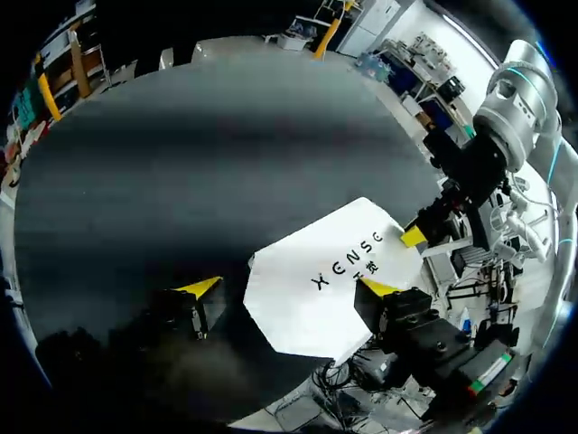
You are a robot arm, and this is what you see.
Between the spot at pixel <352, 116> and the spot at pixel <210, 111>, the object deeper in the scene is the spot at pixel <352, 116>.
For the spot at pixel <313, 155> versus the spot at pixel <407, 188>, closer to the camera is the spot at pixel <313, 155>.
The spot at pixel <342, 221> lies at roughly 0.269 metres from the camera.
Measured point to point, the spot at pixel <341, 141> and the spot at pixel <342, 221> are 0.200 metres apart.
